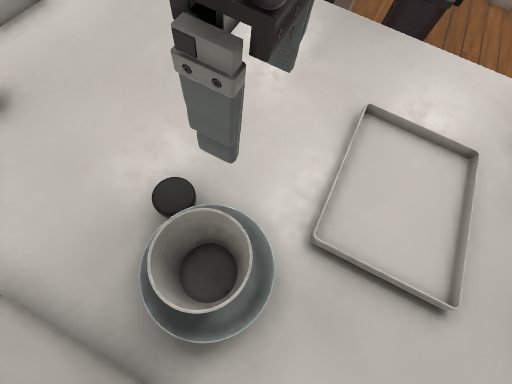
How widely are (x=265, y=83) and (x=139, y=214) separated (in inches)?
10.83

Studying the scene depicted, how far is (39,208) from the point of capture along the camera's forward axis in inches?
11.86

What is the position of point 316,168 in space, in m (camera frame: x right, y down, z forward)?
(0.085, -0.033, 0.363)

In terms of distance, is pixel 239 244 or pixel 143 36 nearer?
pixel 239 244

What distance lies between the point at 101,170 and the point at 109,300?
0.516 feet

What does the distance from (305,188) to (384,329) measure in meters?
0.185

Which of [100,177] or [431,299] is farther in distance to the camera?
[100,177]

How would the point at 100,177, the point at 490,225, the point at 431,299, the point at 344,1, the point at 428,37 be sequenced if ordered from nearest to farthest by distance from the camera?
the point at 431,299
the point at 100,177
the point at 490,225
the point at 344,1
the point at 428,37

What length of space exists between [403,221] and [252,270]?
0.211 meters

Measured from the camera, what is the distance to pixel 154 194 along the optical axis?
286mm

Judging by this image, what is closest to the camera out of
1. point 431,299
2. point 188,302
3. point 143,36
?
point 188,302

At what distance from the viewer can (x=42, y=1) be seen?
43.7 centimetres

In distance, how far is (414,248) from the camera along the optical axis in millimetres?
328

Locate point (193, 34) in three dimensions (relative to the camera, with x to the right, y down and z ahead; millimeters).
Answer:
(-24, -61, 100)

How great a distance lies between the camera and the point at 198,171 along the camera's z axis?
0.342m

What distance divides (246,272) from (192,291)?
0.338 feet

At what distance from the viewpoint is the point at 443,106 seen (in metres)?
0.439

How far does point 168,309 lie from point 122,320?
0.179 feet

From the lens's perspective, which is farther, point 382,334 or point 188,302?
point 382,334

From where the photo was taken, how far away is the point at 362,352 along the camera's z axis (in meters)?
0.278

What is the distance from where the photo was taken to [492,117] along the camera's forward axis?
44.2cm

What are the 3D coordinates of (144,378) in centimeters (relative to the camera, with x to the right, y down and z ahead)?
(-10.7, 17.9, 24.9)

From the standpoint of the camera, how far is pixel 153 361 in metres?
0.255
